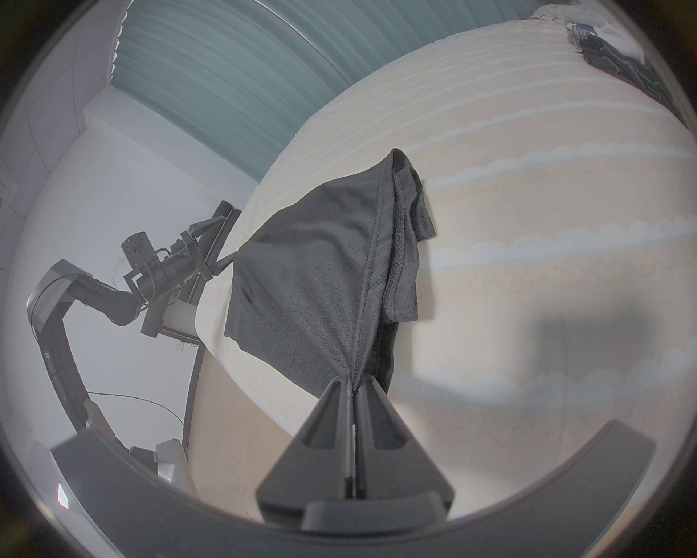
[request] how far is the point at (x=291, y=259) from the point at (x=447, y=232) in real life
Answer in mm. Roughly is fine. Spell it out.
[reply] One hundred forty-eight millimetres
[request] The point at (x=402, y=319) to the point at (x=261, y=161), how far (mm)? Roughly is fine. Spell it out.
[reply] Two thousand four hundred eighteen millimetres
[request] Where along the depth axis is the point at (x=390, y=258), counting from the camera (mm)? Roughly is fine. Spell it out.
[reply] One hundred twenty-two millimetres
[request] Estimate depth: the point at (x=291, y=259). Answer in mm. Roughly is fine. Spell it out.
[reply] One hundred ninety-two millimetres
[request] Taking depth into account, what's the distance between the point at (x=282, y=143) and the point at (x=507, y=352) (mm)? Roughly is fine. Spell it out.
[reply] Two thousand two hundred two millimetres
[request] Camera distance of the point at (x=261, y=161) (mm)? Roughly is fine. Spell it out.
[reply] One thousand eight hundred twenty-four millimetres
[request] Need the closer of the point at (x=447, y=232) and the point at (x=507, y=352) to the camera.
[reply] The point at (x=507, y=352)
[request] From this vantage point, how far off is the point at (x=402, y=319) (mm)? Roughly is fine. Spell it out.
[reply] One hundred five millimetres
